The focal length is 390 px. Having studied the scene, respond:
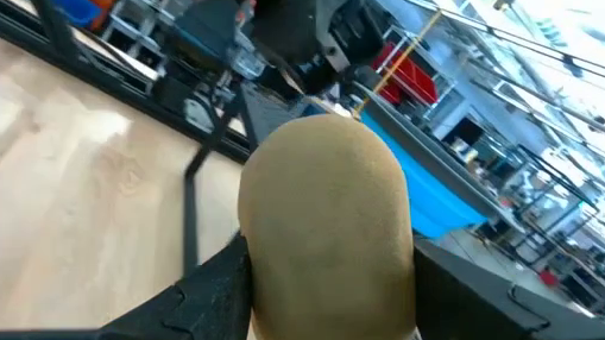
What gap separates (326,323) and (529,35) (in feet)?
18.51

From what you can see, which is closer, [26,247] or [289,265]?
[289,265]

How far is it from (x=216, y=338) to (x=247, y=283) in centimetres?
2.3

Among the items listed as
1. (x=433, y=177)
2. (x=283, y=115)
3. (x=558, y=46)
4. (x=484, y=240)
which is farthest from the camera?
(x=484, y=240)

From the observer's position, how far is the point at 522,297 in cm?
6.8

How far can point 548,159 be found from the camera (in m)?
5.05

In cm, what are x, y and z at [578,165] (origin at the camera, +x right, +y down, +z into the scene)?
(345.3, -4.9, 488.8)

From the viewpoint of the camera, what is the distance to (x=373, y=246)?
3.62 inches

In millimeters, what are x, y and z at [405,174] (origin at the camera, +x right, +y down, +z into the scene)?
(98, 4, 368)

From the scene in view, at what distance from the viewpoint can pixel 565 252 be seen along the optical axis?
4562mm

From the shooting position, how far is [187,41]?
50.3cm

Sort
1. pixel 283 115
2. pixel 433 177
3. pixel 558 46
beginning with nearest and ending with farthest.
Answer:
pixel 433 177, pixel 283 115, pixel 558 46

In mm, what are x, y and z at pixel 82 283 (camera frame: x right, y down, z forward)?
(-162, 84, 272)

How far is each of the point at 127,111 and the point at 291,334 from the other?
0.50 meters

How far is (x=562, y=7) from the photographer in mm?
4314

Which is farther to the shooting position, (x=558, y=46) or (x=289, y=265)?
(x=558, y=46)

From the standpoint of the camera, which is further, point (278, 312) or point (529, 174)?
point (529, 174)

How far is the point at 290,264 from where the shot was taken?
9.2cm

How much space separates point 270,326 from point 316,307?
1.4 cm

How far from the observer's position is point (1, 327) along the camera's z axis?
0.705 feet

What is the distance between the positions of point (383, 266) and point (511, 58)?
5.85 metres

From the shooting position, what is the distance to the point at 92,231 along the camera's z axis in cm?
31.7

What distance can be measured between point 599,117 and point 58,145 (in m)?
5.83
